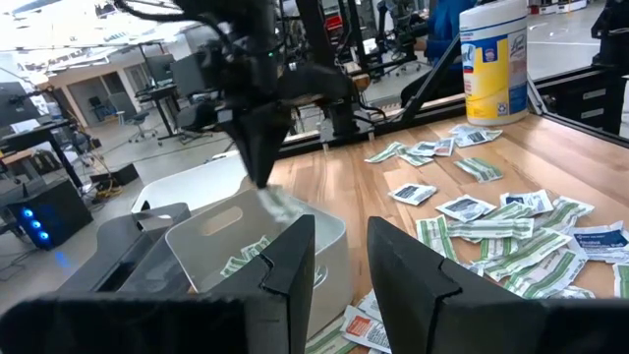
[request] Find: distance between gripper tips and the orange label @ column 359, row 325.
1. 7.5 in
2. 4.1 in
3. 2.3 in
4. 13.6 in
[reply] 1
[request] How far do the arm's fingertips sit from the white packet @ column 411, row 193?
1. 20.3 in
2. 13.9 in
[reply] 2
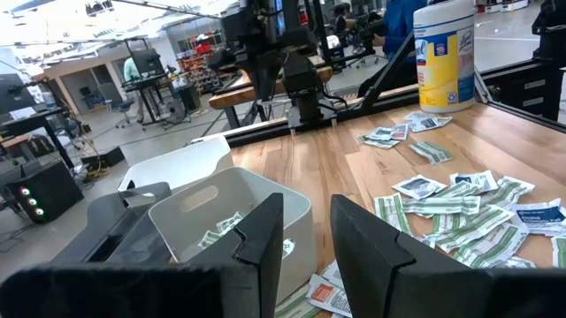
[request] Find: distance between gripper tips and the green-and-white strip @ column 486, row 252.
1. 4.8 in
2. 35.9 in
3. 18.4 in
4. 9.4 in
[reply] 4
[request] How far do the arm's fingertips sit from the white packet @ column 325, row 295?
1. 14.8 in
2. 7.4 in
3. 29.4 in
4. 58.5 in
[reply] 2
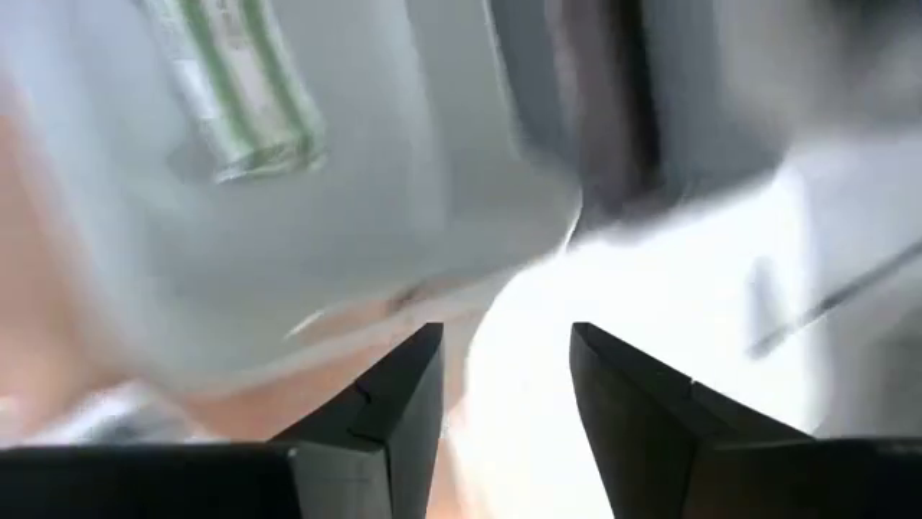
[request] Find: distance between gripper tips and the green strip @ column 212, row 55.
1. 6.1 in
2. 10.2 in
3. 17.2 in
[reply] 1
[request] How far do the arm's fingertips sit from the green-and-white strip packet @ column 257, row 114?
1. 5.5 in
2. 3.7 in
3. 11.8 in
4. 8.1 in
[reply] 1
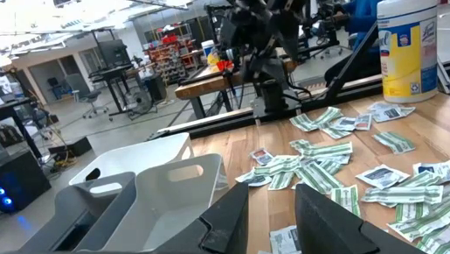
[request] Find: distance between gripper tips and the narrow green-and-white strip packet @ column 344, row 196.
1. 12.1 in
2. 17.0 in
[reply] 1
